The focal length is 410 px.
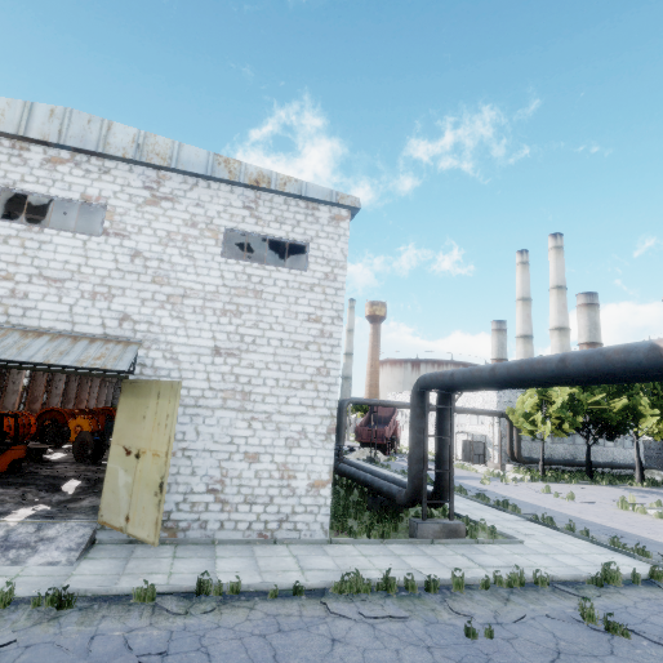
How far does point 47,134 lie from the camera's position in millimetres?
12079

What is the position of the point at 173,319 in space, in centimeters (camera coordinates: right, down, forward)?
(-484, -38, 1251)

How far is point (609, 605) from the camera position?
31.3 ft

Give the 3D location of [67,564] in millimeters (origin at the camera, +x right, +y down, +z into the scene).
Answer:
(-5900, 5194, 9174)

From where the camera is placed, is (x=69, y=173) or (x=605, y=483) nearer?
(x=69, y=173)

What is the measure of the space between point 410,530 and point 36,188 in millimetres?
15627

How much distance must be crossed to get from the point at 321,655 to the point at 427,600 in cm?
332

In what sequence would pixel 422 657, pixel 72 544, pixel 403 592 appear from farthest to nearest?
pixel 72 544, pixel 403 592, pixel 422 657

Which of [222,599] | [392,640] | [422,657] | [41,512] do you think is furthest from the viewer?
[41,512]

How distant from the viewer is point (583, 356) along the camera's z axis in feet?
26.9

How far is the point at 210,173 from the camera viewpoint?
13327 mm

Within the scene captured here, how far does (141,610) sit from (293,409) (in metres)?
6.59

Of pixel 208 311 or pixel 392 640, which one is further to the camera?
pixel 208 311

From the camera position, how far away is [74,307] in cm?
1178

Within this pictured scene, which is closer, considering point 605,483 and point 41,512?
point 41,512

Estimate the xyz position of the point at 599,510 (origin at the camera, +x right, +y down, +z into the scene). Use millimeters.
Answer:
(13826, 9227, 21759)

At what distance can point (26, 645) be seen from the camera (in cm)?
614

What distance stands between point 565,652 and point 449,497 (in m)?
6.61

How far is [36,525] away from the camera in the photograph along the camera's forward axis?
10.5 meters

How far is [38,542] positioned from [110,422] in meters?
19.2

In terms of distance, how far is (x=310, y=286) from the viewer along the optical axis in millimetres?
13962

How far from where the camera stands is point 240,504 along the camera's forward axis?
12.2 meters

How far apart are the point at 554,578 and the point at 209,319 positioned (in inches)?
466
